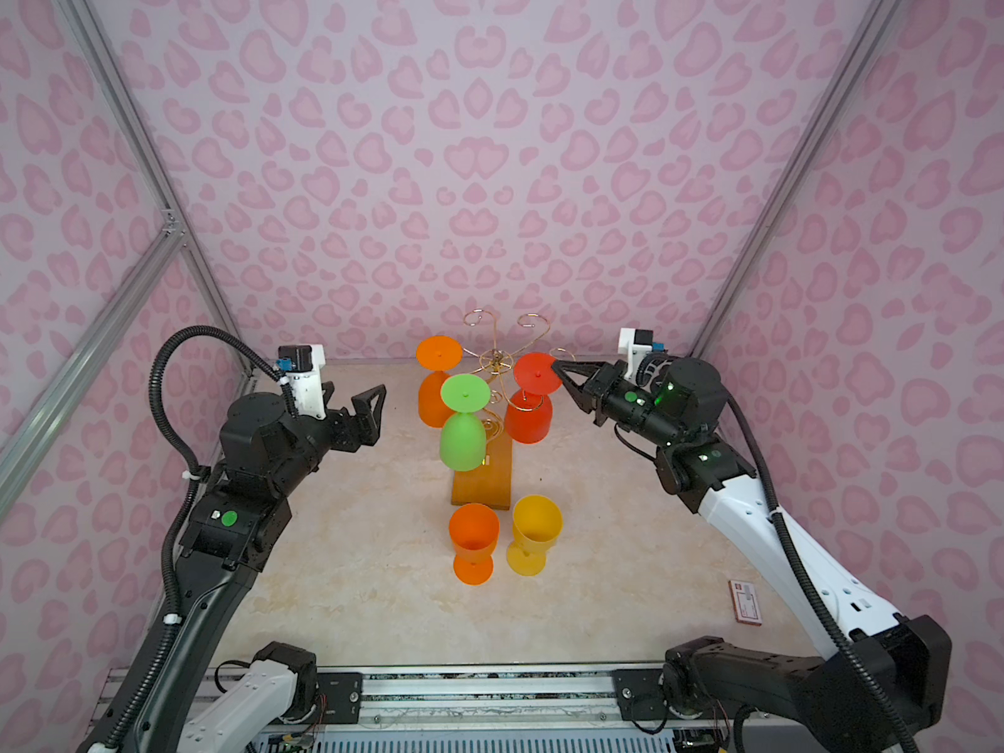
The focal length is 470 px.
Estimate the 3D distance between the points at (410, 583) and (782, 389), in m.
0.843
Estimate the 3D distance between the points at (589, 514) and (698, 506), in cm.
41.8
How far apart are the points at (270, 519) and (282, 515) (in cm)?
2.3
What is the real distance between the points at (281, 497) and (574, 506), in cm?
65.6
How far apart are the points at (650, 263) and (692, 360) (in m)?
0.575
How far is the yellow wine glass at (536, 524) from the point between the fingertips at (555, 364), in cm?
30.1
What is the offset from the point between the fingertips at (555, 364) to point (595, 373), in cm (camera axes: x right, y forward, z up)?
4.8, -3.7, -1.5
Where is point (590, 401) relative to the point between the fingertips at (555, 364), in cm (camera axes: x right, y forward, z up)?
3.3, -6.7, -5.6
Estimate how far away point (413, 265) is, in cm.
105.7
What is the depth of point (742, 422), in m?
0.623
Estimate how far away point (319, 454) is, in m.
0.564
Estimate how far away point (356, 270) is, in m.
1.059
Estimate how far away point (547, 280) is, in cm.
108.6
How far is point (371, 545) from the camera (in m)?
0.915
